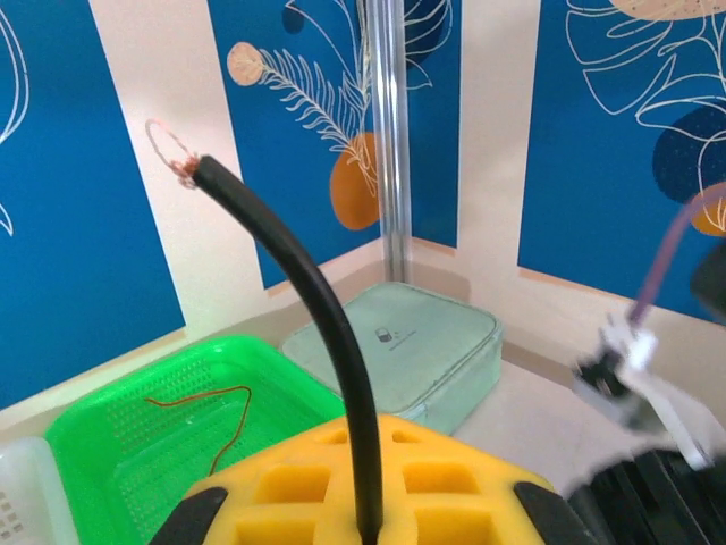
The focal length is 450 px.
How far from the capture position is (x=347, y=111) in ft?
2.250

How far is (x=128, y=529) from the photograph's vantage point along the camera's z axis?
18.34 inches

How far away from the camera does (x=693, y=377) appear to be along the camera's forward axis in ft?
1.811

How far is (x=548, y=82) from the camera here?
0.553 m

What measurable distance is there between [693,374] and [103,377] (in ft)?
2.385

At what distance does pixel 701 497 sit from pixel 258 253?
56.0 cm

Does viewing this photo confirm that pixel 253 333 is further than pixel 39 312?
Yes

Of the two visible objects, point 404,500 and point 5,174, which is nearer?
point 404,500

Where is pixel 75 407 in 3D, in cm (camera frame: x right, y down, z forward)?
(-33.3, 15.6, 50.9)

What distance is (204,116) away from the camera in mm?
537

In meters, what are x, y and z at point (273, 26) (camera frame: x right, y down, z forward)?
(-0.115, -0.313, 0.566)

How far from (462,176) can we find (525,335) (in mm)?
273

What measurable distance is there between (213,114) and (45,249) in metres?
0.240

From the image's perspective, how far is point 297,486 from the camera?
0.073 metres

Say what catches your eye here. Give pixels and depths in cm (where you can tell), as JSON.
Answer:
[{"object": "little bare copper curl", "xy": [170, 145], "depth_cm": 51.8}, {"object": "black wire", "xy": [329, 329]}]

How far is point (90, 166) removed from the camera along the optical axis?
1.530ft

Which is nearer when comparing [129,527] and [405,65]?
[129,527]

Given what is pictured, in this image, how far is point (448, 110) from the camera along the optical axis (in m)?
0.669
